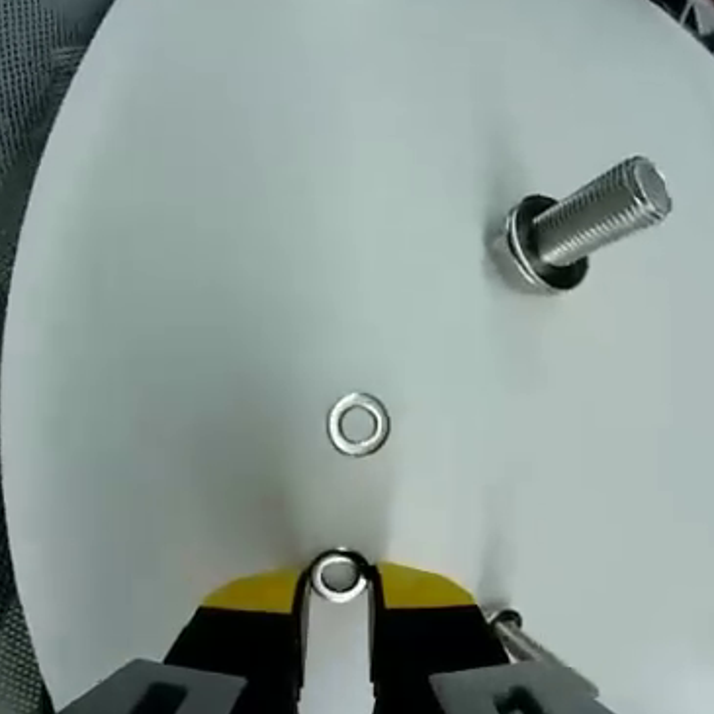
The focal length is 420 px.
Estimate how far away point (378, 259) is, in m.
0.130
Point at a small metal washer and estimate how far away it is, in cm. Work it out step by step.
Pixel: (357, 448)
Endpoints: (357, 394), (357, 456)
Span in the image = 456 − 394 = 62 px
True span ≈ 1.9 cm
Distance from the camera = focal length × true span / span in the image = 420 × 1.9 / 62 = 12.9 cm
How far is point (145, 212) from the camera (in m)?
0.119
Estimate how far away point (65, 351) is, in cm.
11.3
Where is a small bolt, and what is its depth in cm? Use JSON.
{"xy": [548, 239], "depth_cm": 11.5}
